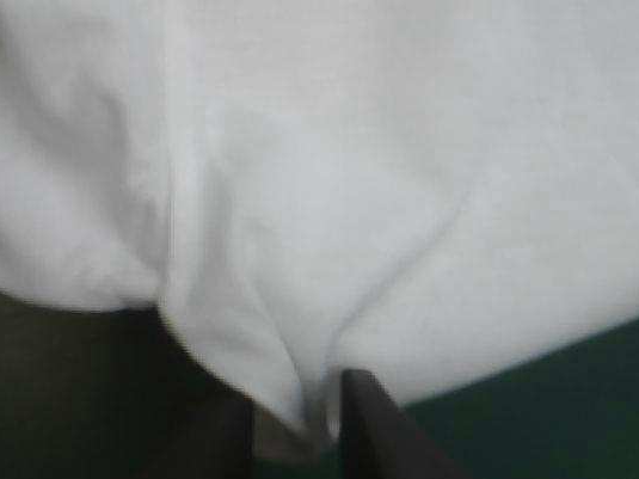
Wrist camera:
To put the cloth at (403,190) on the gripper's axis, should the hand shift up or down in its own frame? up
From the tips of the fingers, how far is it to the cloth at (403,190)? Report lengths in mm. 57 mm
